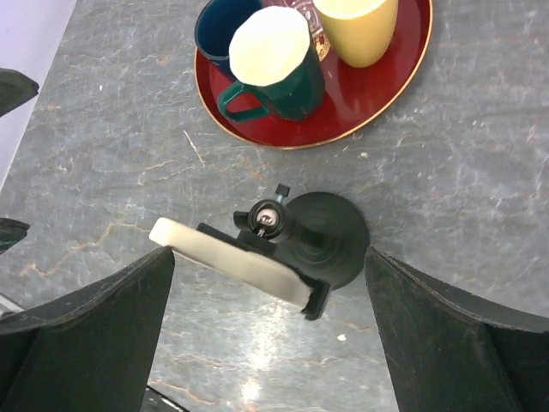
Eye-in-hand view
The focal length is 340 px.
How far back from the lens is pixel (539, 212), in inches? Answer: About 12.4 inches.
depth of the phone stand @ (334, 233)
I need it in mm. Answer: About 366 millimetres.
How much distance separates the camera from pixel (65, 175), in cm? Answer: About 54.5 centimetres.
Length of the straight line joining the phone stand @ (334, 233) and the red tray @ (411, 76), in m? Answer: About 0.185 metres.
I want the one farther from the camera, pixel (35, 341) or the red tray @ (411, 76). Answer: The red tray @ (411, 76).
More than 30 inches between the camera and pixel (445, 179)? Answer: No.
